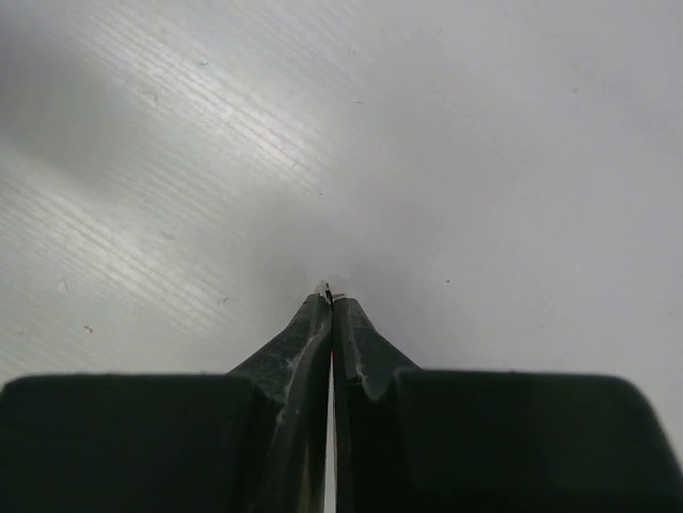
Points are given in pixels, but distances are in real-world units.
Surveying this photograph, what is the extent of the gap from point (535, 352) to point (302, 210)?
0.153m

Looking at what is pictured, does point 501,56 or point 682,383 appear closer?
point 501,56

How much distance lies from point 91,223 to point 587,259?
0.835ft

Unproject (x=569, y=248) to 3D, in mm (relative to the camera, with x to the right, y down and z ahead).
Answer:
(127, -3, 230)

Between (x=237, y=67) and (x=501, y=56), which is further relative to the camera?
(x=501, y=56)

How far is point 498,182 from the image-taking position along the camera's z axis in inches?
8.55

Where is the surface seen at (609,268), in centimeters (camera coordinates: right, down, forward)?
(15.4, 0.9, 23.6)

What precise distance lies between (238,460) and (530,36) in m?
0.243

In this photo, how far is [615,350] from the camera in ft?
0.801

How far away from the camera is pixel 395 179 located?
0.680 feet

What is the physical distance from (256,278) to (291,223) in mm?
31

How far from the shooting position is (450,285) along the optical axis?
22.0 centimetres

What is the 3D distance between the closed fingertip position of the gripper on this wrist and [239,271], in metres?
0.068

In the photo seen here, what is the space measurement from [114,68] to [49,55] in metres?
0.025

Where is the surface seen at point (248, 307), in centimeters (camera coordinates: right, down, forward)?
(-4.4, 2.6, 20.3)

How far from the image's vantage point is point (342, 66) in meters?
0.196

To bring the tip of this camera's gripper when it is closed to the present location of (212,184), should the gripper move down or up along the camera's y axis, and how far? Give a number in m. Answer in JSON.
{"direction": "up", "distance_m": 0.050}

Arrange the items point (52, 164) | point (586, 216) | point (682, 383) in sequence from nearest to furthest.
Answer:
point (52, 164), point (586, 216), point (682, 383)

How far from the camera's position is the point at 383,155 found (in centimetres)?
20.5

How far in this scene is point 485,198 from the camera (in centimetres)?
21.7

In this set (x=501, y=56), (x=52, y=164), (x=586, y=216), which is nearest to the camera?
(x=52, y=164)

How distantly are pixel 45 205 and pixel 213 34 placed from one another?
0.345 ft

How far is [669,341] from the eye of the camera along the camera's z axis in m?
0.250

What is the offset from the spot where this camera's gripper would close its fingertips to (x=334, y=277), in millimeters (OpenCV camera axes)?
(0, -7, 59)

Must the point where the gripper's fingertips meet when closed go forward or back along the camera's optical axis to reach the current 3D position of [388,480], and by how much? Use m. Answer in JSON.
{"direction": "back", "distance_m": 0.106}

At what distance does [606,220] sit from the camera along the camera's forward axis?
0.760ft

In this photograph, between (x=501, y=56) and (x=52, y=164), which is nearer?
(x=52, y=164)
